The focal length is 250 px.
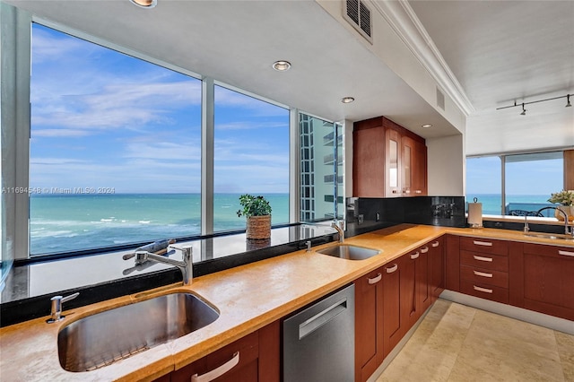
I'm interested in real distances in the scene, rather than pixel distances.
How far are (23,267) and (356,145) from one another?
2.72 m

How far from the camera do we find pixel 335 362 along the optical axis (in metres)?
1.34

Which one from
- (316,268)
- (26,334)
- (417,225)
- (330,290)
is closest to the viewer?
(26,334)

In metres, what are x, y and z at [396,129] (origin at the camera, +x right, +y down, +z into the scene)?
(1.22, -0.68, 2.78)

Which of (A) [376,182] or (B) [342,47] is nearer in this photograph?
(B) [342,47]

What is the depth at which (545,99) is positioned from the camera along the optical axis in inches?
120

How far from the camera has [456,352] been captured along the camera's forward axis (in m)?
2.08

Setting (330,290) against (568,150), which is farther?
(568,150)

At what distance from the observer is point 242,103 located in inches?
97.4

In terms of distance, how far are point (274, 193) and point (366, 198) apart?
3.58 feet

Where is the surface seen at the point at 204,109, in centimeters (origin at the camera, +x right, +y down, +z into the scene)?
(-68, -67, 207)

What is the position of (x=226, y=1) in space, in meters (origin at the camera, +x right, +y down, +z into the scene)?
(-0.25, -0.77, 1.02)

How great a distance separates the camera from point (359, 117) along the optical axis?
8.48 feet

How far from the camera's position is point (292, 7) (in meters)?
1.04

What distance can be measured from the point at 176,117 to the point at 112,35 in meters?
0.83

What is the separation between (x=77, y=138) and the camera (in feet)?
5.15

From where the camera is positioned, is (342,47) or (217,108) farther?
(217,108)

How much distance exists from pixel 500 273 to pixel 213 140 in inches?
128

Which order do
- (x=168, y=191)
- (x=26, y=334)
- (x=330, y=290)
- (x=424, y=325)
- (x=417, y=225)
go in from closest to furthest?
(x=26, y=334) → (x=330, y=290) → (x=168, y=191) → (x=424, y=325) → (x=417, y=225)

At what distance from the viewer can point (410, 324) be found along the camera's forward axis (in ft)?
7.21

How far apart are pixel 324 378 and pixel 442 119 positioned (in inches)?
103

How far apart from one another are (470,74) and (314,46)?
6.74 ft

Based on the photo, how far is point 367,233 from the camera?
8.97 feet
